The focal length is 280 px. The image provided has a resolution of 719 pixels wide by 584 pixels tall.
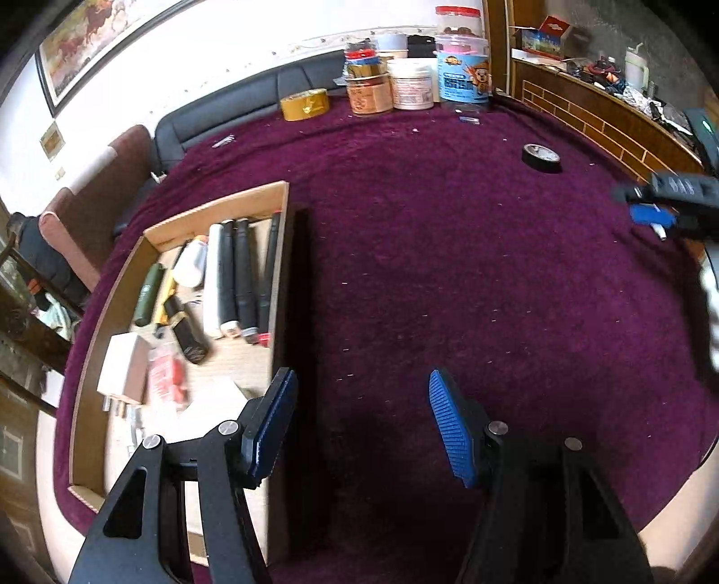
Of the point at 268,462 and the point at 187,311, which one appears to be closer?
the point at 268,462

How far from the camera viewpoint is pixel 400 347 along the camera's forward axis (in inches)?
6.66

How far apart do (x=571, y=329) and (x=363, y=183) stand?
0.247m

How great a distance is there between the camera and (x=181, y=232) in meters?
0.261

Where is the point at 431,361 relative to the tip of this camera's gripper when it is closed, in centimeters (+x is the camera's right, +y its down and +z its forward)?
(4.3, 0.0, 3.0)

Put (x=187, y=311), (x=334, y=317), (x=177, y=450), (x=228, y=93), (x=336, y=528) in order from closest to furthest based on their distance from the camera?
1. (x=177, y=450)
2. (x=336, y=528)
3. (x=334, y=317)
4. (x=187, y=311)
5. (x=228, y=93)

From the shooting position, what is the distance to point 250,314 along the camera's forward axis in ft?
0.598

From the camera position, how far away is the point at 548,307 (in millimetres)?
167

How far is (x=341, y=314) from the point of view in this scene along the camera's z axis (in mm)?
189

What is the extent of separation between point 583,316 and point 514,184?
0.570 feet

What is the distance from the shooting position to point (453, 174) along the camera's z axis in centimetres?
27.3

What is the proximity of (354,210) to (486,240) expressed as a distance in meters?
0.126

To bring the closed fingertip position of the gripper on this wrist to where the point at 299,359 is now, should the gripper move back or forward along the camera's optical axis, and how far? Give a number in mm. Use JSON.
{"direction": "forward", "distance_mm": 43}

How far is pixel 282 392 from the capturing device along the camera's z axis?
0.317ft

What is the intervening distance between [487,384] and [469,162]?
27.0 centimetres

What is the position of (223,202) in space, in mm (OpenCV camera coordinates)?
(-141, -103, 244)

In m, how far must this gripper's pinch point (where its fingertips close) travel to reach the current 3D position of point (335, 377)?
0.038

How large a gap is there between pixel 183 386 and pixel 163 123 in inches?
67.97

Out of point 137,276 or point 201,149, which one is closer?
point 137,276

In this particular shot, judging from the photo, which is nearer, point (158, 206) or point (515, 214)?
point (515, 214)

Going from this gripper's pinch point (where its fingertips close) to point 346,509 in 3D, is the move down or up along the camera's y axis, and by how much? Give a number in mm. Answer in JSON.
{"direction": "down", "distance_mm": 75}

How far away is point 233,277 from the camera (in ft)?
0.681

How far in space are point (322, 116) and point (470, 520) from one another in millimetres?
636

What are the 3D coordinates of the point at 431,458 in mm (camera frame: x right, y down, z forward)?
(38, 83, 128)

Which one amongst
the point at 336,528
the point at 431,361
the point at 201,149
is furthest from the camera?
the point at 201,149

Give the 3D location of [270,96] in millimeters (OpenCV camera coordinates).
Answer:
(-471, -1073, 1078)

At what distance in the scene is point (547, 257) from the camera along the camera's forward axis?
19.2 cm
